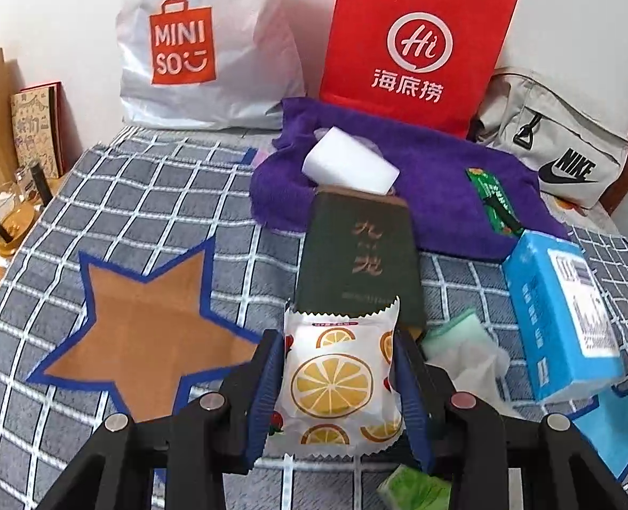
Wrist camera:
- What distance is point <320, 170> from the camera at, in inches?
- 11.7 inches
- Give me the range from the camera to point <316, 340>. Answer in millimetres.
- 115 millimetres
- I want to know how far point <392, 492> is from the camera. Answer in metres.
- 0.150 metres
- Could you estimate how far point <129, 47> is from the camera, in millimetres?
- 301 millimetres
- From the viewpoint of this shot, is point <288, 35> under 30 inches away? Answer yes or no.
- yes
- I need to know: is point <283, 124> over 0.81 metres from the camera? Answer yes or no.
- no
